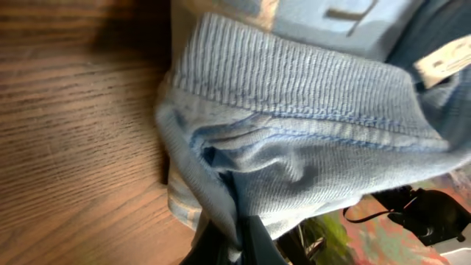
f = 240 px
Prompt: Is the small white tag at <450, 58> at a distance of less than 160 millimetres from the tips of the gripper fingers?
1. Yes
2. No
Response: 1. Yes

